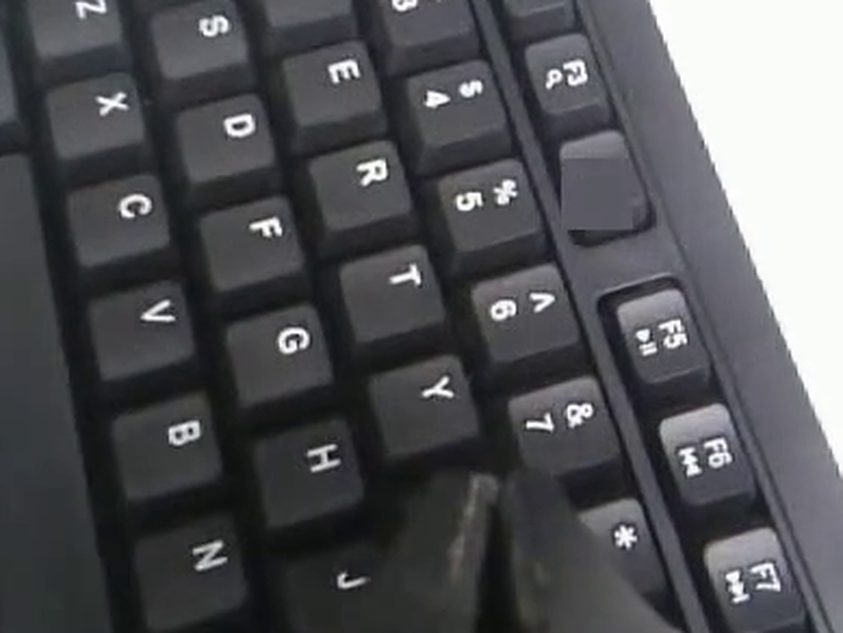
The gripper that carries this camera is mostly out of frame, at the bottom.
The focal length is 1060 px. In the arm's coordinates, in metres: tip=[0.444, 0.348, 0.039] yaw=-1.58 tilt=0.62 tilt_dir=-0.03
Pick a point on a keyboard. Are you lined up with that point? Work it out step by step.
Keyboard: at (267, 174)
Where the gripper would land, going straight down: (482, 604)
Offset right in the image ≈ -0.035 m
Offset up in the image ≈ 0.066 m
Image right, in the arm's axes = (cos(yaw), sin(yaw)) = (cos(-1.58), sin(-1.58)) = (-0.009, -1.000)
Image up, in the arm's axes = (-sin(yaw), cos(yaw)) = (1.000, -0.009)
Move = offset right * image right + offset up * image up = -0.035 * (-0.009, -1.000) + 0.066 * (1.000, -0.009) = (0.066, 0.034) m
New position = tip + move = (0.444, 0.348) + (0.066, 0.034) = (0.510, 0.382) m
Length of the move = sqrt(0.066^2 + 0.034^2) = 0.074 m
Lined up (within 0.02 m)? 0.074 >= 0.02, so no
